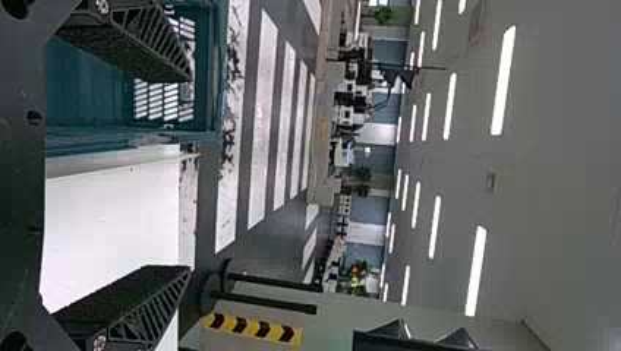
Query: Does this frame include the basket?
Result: Yes
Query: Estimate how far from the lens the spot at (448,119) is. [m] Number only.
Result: 6.08
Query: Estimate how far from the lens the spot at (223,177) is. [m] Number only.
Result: 2.63
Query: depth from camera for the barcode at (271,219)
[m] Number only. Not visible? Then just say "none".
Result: none
